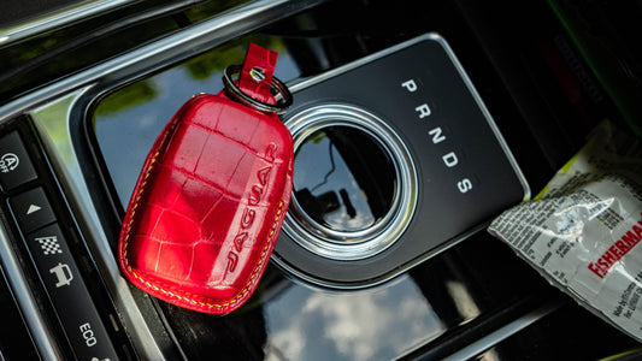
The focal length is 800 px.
Input: Quick one: how much further out is the chrome ring around gear selector seen at <348, 183> than the red crocodile leather key fob cover seen at <210, 199>? Report lengths in millimetres. Roughly is fine. Digits only.
Output: 55
Input: How far away does the red leather strap sit from the point where this was shot? Report lengths in millimetres. Roughly is fine. Digits only.
Output: 342
Input: The metal key ring seen at <252, 100> — depth? Report lengths in millimetres. Roughly is fine. Digits only.
Output: 330
Input: Looking at this photo, what's the depth of the spot at <69, 300>? Report lengths in millimetres. Roughly is fine. Digits only.
Output: 332
Input: I want to know how far the spot at <436, 37> is from the camera. Report lengths in millimetres. Roughly is fine. Digits only.
Output: 398
Input: Find the distance between the spot at <373, 299> and the camera. Report lengths in millimetres. Roughly is fine. Digits only.
Output: 362
Input: How far do you reckon the metal key ring seen at <252, 100> is from the red leather strap seen at <261, 66>? Report lengths in millimetres. Roughly is fine. Digits only.
Output: 20
